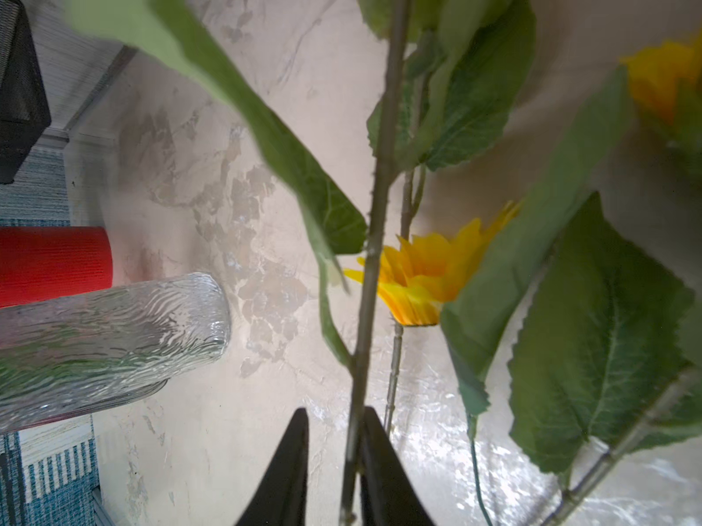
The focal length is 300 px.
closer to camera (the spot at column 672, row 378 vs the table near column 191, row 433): The spot at column 672, row 378
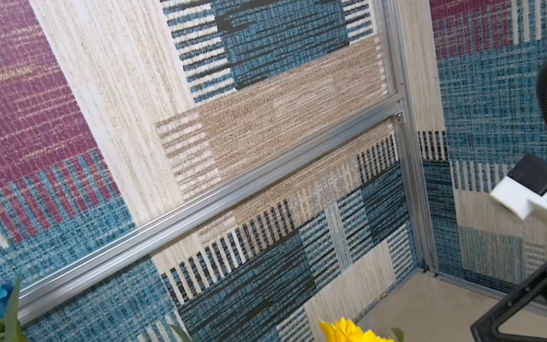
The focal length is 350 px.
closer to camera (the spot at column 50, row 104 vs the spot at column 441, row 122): The spot at column 50, row 104
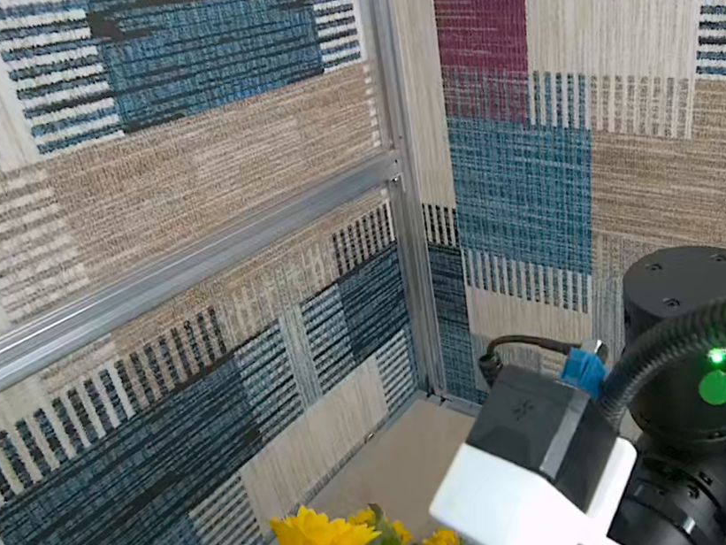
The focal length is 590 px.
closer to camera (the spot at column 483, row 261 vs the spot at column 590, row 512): The spot at column 590, row 512
